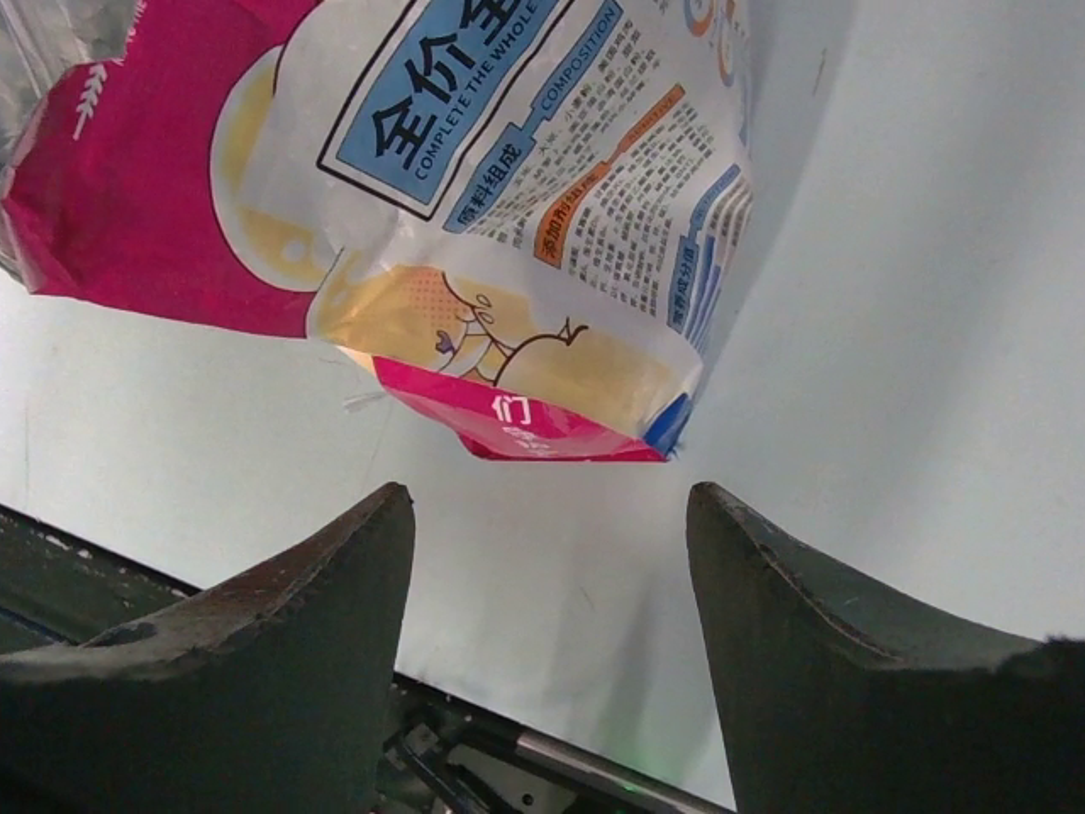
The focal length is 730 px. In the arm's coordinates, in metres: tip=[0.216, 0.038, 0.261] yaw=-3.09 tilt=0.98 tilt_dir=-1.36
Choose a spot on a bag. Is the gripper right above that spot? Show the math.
Bag: at (426, 182)
Where the gripper would land: (661, 473)
Offset right in the picture ≈ -0.033 m
Offset up in the picture ≈ 0.075 m
Picture right, in the arm's axes = (cos(yaw), sin(yaw)) = (cos(-3.09), sin(-3.09)) = (-0.999, -0.052)
Picture up, in the arm's axes = (-sin(yaw), cos(yaw)) = (0.052, -0.999)
Move = offset right × picture right + offset up × picture up = -0.033 × (-0.999, -0.052) + 0.075 × (0.052, -0.999) = (0.037, -0.073) m
New position = tip + move = (0.216, 0.038) + (0.037, -0.073) = (0.253, -0.035) m
Distance to move = √(0.037² + (-0.073)²) = 0.082 m
Lined up (within 0.02 m)? 0.082 ≥ 0.02, so no
